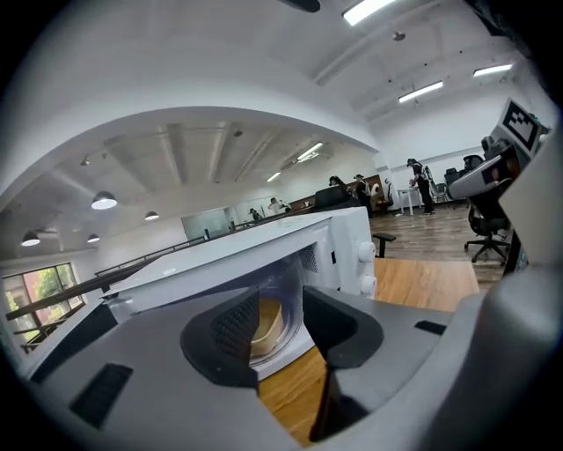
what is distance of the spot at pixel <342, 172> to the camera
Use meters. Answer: about 4.50 m
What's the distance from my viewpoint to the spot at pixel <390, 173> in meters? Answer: about 3.44 m
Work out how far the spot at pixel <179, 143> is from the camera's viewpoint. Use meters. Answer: about 2.71 m
